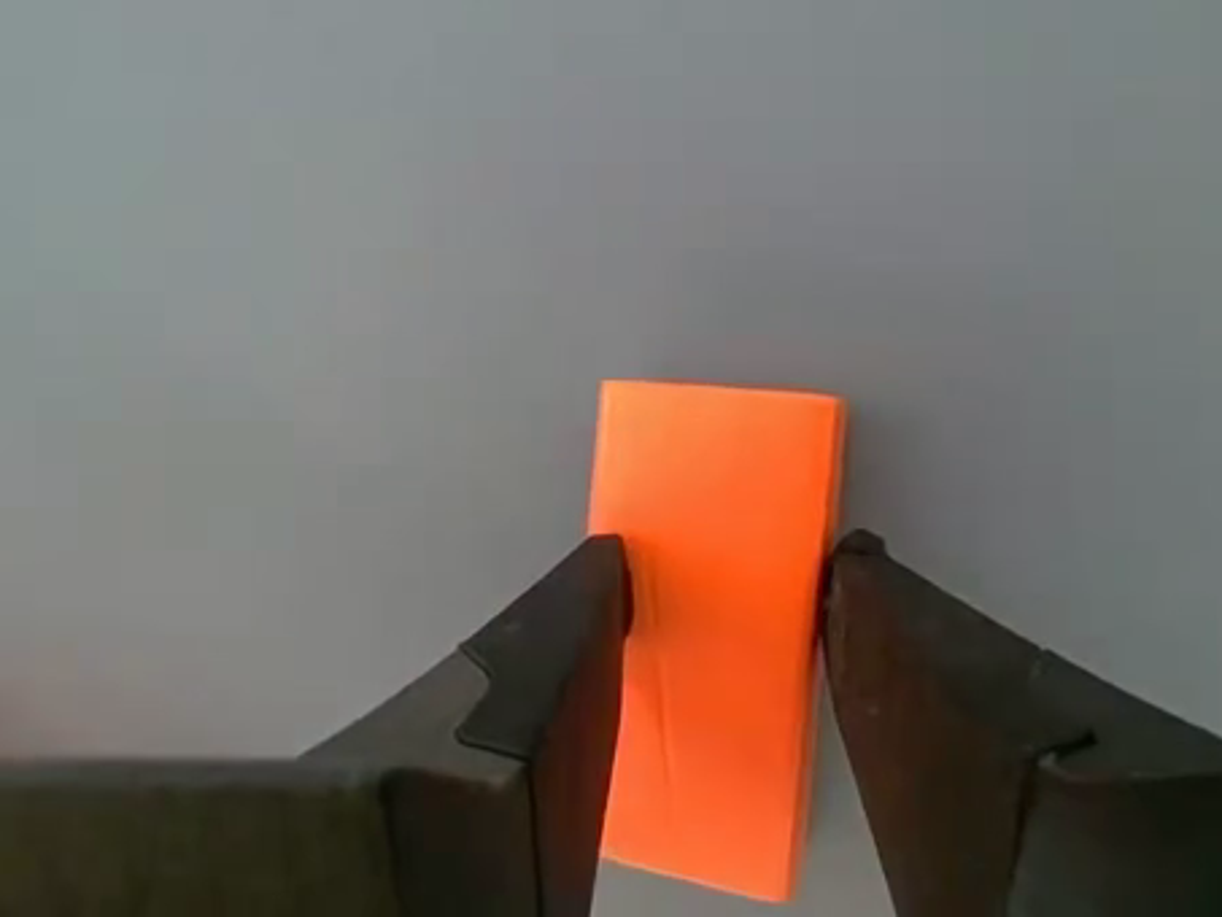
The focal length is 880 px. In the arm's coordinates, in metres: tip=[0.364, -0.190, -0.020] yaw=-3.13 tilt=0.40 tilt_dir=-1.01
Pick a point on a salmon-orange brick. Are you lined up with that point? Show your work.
Salmon-orange brick: pixel (710, 618)
Going straight down, the gripper lands at: (726, 591)
Error right in the image: about -0.001 m
Error up in the image: about -0.003 m
Image right, in the arm's axes = (cos(yaw), sin(yaw)) = (cos(-3.13), sin(-3.13)) = (-1.000, -0.012)
Image up, in the arm's axes = (-sin(yaw), cos(yaw)) = (0.012, -1.000)
Move = error right * image right + error up * image up = -0.001 * (-1.000, -0.012) + (-0.003) * (0.012, -1.000) = (0.001, 0.003) m
Target = tip + move = (0.364, -0.190) + (0.001, 0.003) = (0.365, -0.187) m
Length of the move = sqrt(0.001^2 + 0.003^2) = 0.003 m
Lined up (within 0.02 m)? 0.003 < 0.02, so yes
